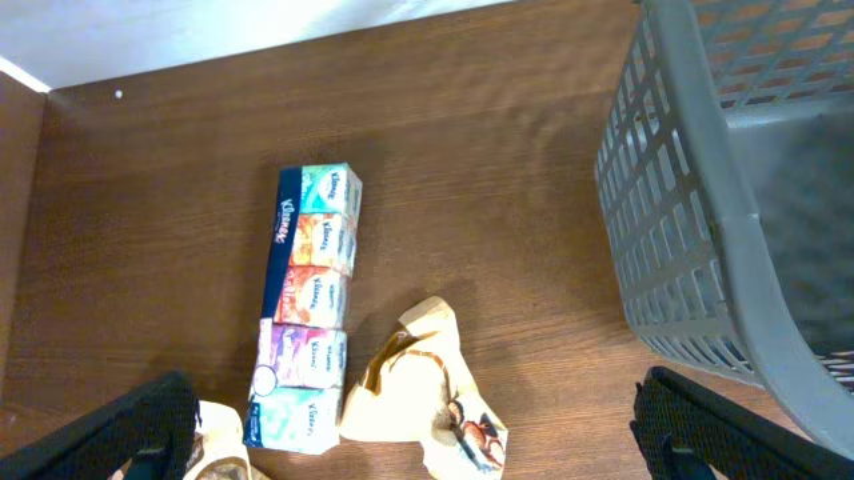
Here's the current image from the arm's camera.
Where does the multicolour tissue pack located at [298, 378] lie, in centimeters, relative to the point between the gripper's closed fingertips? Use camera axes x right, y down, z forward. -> -11.3, 8.7, 28.4
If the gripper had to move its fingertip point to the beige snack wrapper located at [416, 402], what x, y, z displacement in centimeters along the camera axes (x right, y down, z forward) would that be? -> -0.9, 11.0, 29.0
